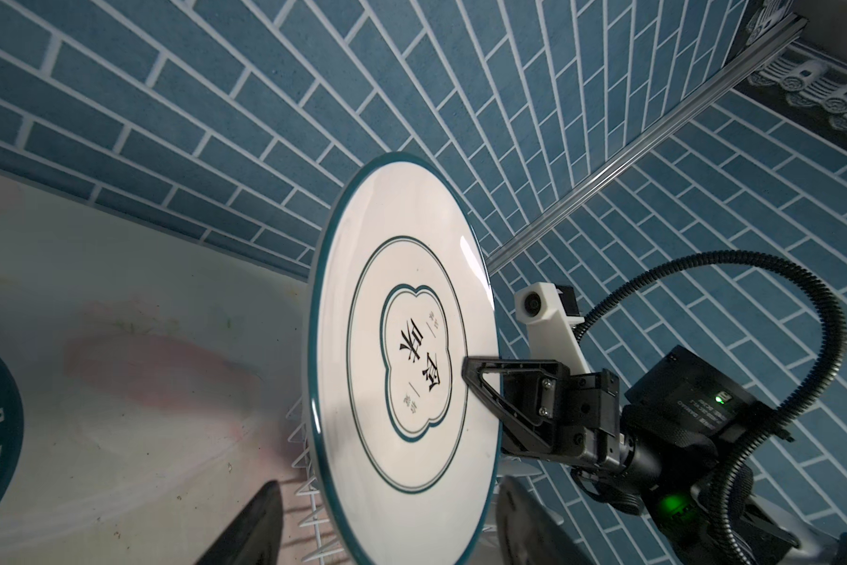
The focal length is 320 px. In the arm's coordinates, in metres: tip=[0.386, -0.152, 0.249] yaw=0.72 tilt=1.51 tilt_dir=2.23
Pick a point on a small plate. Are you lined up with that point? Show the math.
Small plate: pixel (401, 311)
Spot straight below the gripper: (342, 517)
Offset right in the image ≈ 0.004 m
Offset up in the image ≈ 0.088 m
Image right, in the arm's axes = (cos(yaw), sin(yaw)) = (cos(0.72), sin(0.72)) = (0.752, 0.659)
Image up, in the arm's axes = (-sin(yaw), cos(yaw)) = (-0.659, 0.752)
Move = offset right × image right + offset up × image up = 0.004 × (0.752, 0.659) + 0.088 × (-0.659, 0.752) = (-0.055, 0.069) m
Target = tip + move = (0.386, -0.152) + (-0.055, 0.069) = (0.331, -0.083) m
Length of the move = √((-0.055)² + 0.069²) = 0.088 m
Lined up (within 0.02 m)? 0.088 ≥ 0.02, so no
